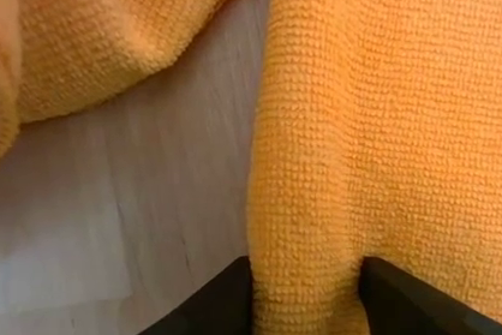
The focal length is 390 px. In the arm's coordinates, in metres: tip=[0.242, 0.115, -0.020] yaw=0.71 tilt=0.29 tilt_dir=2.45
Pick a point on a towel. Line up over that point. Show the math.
Towel: pixel (459, 142)
Spot straight below the gripper: (320, 274)
Error right in the picture ≈ 0.040 m
Error up in the picture ≈ 0.037 m
Picture right, in the arm's axes = (cos(yaw), sin(yaw)) = (cos(0.71), sin(0.71)) = (0.758, 0.652)
Picture up, in the arm's axes = (-sin(yaw), cos(yaw)) = (-0.652, 0.758)
Move = error right * picture right + error up * picture up = 0.040 * (0.758, 0.652) + 0.037 * (-0.652, 0.758) = (0.006, 0.054) m
Goal = tip + move = (0.242, 0.115) + (0.006, 0.054) = (0.248, 0.169) m
Distance to move = sqrt(0.006^2 + 0.054^2) = 0.054 m
Lined up to begin with (within 0.02 m)? 0.054 >= 0.02, so no
